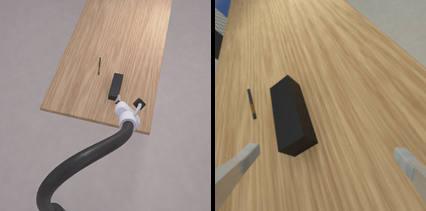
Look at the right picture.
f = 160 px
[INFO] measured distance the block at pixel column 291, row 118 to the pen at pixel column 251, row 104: 19.5 centimetres
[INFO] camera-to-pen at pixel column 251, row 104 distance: 40.2 centimetres
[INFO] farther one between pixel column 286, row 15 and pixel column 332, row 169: pixel column 286, row 15
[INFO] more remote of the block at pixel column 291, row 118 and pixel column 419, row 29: pixel column 419, row 29
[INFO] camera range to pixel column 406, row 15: 137.7 centimetres
